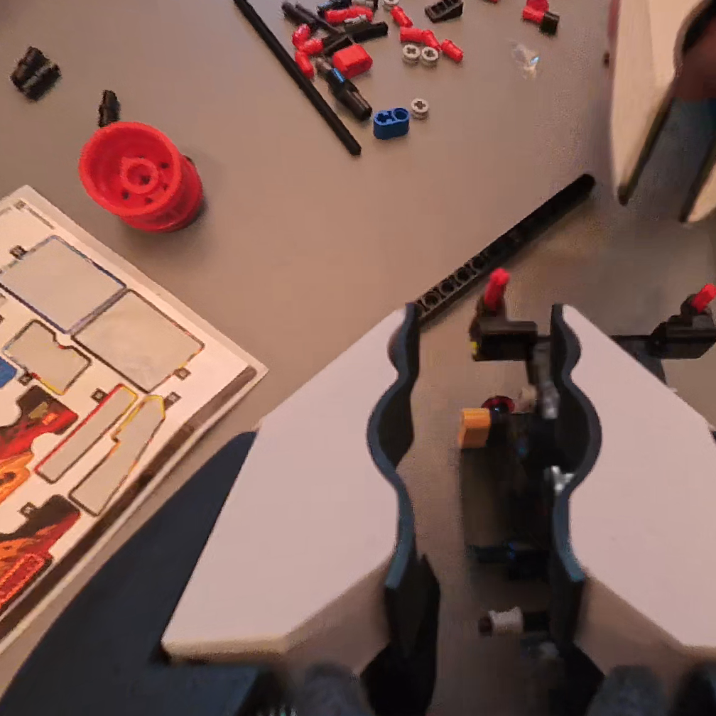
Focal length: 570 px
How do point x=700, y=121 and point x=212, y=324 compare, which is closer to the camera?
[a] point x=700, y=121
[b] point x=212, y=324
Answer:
[b]
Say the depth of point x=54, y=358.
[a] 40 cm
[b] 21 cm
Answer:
[b]
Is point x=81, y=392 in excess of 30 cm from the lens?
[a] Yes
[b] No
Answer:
[b]
